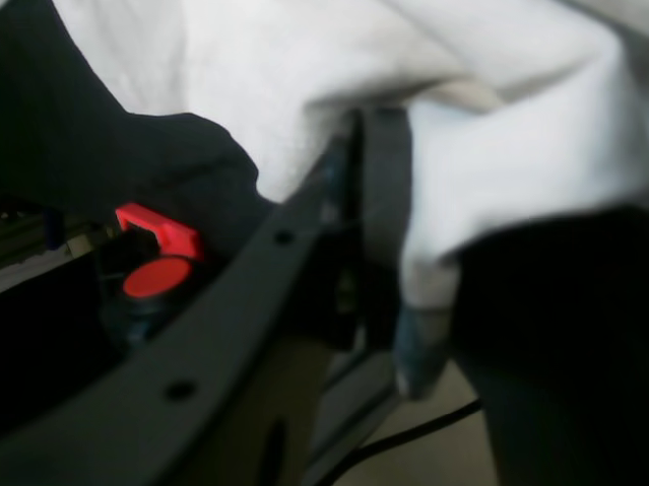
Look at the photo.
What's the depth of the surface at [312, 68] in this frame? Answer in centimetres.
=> 12.5 centimetres
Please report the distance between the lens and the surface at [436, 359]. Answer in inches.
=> 3.6 inches
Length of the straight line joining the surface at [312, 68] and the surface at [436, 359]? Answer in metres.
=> 0.070 metres
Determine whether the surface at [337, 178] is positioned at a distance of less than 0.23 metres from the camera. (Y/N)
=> Y
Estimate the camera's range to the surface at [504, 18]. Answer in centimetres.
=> 8.6 centimetres
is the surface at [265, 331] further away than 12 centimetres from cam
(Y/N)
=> N
